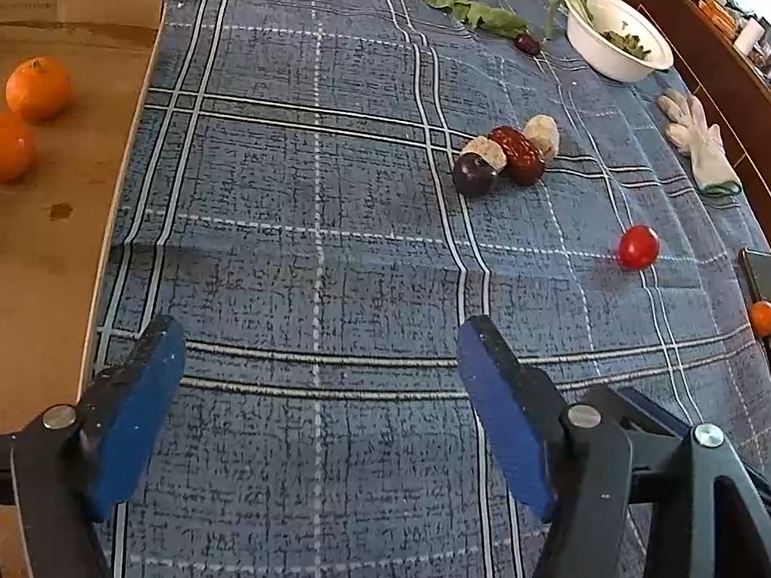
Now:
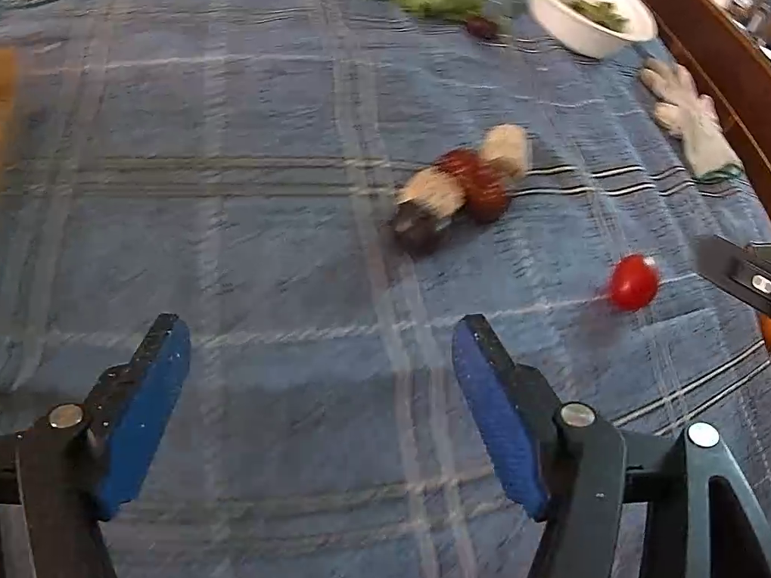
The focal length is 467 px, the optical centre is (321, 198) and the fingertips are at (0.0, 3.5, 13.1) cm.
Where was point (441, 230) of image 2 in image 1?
[491, 176]
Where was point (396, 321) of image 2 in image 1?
[455, 239]
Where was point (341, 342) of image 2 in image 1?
[415, 245]
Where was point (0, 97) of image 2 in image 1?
[146, 34]
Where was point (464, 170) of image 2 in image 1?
[508, 141]
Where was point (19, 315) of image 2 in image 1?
[153, 198]
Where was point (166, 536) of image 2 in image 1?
[273, 374]
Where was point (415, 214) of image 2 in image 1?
[472, 162]
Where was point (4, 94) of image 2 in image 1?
[151, 31]
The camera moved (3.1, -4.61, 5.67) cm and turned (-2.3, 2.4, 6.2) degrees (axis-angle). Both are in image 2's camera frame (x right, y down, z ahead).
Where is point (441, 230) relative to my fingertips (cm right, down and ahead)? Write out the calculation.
Same point in image 1: (491, 176)
Lens distortion: small
With the camera's turn undone = (491, 176) rotated by (2.3, -2.4, -6.2) degrees = (465, 141)
Parallax in y = 141 − 230 = -89 px
Pixels from centre = 141 − 198 = -57 px
Depth = (focal length × move down − pixels from centre × move ahead) ÷ parallax = (467 × (-4.61) − (-57) × 5.67) ÷ (-89) = (-2152.87 − (-323.19)) ÷ (-89) = -1829.68 ÷ (-89) = 20.6 cm
Right of the camera = (x − centre x) × depth ÷ focal length = (441 − 321) × 20.6 ÷ 467 = 5.3 cm
Down from the camera = (y − centre y) × depth ÷ focal length = (230 − 198) × 20.6 ÷ 467 = 1.4 cm
From the fingertips = (right, down, depth) − fingertips = (5.3, 1.4, 20.6) − (0.0, 3.5, 13.1) = (5.3, -2.1, 7.5) cm
Between the fingers? no
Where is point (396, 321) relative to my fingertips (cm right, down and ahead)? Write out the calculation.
Same point in image 1: (455, 239)
Lens distortion: small
With the camera's turn undone = (455, 239) rotated by (2.3, -2.4, -6.2) degrees = (436, 206)
Parallax in y = 206 − 321 = -115 px
Pixels from centre = 206 − 198 = 8 px
Depth = (focal length × move down − pixels from centre × move ahead) ÷ parallax = (467 × (-4.61) − 8 × 5.67) ÷ (-115) = (-2152.87 − 45.36) ÷ (-115) = -2198.23 ÷ (-115) = 19.1 cm
Right of the camera ≈ 3.2 cm
Down from the camera ≈ 5.2 cm
From the fingertips = (right, down, depth) − fingertips = (3.2, 5.2, 19.1) − (0.0, 3.5, 13.1) = (3.2, 1.7, 6.0) cm
Between the fingers? no
